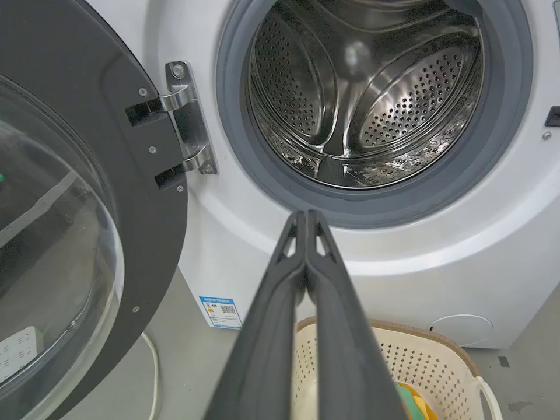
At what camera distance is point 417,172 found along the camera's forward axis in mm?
412

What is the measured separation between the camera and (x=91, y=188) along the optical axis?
11.19 inches

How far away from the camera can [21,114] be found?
0.233 m

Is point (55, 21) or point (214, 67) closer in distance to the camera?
point (55, 21)

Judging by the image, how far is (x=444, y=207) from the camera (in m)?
0.359

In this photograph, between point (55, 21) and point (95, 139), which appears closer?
point (55, 21)

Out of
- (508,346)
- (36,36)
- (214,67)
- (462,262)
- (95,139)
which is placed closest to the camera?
(36,36)

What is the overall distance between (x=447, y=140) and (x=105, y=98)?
1.330ft

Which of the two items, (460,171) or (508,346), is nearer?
(460,171)

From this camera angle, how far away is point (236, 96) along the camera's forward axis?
0.331m

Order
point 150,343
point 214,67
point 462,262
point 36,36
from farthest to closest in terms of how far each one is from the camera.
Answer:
point 150,343 > point 462,262 > point 214,67 > point 36,36

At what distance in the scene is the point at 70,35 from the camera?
232 millimetres

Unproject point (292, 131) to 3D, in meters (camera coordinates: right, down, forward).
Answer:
(0.019, -0.127, 0.459)

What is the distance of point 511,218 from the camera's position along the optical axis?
33.4 centimetres

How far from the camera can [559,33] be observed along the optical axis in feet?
0.719

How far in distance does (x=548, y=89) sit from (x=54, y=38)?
0.445 m

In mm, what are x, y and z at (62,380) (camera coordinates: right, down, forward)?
(-181, 142, 250)

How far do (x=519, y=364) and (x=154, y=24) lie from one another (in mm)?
798

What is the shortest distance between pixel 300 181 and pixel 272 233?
0.094m

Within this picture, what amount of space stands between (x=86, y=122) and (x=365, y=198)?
1.169 feet

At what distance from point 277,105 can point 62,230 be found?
30.7 centimetres

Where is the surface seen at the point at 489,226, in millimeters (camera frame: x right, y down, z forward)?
(282, 23, 354)

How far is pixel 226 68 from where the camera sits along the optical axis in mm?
313
